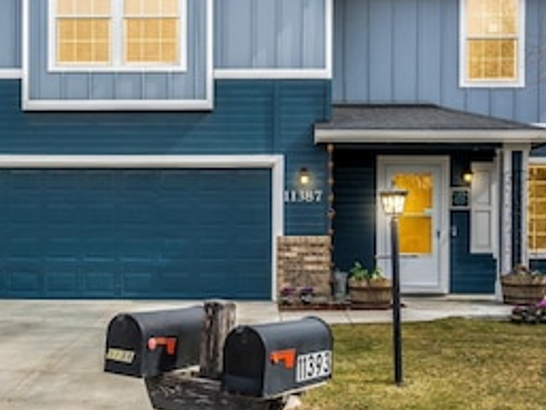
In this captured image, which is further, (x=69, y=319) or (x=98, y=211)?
(x=98, y=211)

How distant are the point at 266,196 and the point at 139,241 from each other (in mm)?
2270

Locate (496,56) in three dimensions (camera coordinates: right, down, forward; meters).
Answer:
(3.99, -2.67, 15.87)

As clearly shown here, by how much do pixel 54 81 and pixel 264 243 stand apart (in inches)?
173

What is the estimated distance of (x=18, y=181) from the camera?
1454 centimetres

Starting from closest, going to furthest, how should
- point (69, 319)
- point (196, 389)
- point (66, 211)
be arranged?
point (196, 389)
point (69, 319)
point (66, 211)

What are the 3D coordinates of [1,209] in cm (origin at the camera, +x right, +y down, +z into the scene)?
(-462, 7, 1450)

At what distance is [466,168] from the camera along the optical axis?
49.3 ft

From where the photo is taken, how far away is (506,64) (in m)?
15.9

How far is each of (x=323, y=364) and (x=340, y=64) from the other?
13.1 m

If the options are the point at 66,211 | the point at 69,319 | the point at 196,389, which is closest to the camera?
the point at 196,389

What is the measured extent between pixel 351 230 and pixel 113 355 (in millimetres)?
12306

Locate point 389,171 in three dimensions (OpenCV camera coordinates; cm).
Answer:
(201, -59, 1517)

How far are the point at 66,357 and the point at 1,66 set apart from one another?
22.3 feet

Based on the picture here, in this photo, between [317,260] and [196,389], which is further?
[317,260]

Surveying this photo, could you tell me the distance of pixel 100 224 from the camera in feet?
47.6

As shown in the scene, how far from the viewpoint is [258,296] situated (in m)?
14.5

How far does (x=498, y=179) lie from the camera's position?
585 inches

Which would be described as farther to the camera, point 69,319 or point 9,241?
point 9,241

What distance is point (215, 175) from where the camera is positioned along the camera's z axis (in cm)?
1455

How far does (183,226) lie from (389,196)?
6911mm

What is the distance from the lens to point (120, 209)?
14486mm

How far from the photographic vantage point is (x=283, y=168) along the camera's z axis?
14358 millimetres
